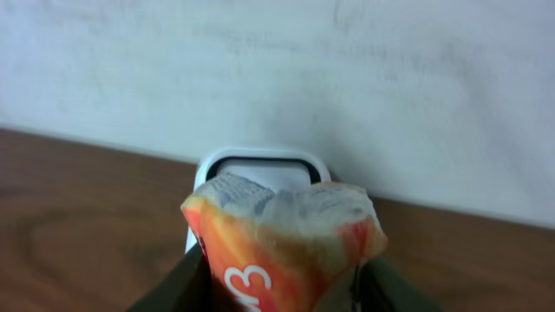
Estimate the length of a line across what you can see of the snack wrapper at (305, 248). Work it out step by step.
Real size ≈ 4.6 cm
Edges: (197, 239), (376, 254)
Apparent size = sqrt((376 - 197)^2 + (254 - 239)^2) = 180 px
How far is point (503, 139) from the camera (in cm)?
20.1
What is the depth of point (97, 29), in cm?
20.1
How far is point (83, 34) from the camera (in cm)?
20.6
